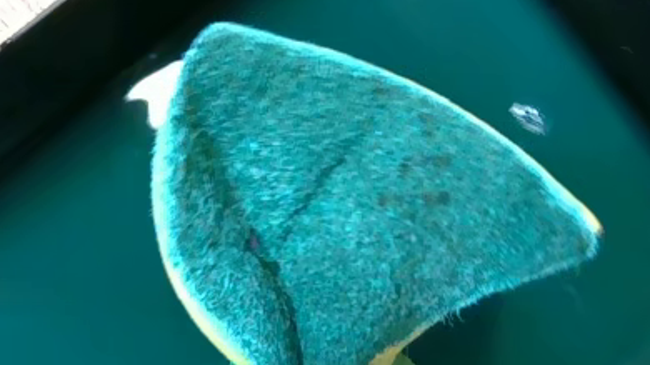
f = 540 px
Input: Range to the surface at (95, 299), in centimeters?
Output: 14.5 centimeters
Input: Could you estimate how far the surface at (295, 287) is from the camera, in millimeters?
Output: 86 millimeters
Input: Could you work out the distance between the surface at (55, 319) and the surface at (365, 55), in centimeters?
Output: 11.2 centimeters
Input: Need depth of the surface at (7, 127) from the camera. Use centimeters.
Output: 13.0 centimeters
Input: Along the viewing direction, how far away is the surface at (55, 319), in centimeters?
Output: 14.3 centimeters
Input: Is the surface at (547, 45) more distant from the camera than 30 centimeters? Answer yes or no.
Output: no
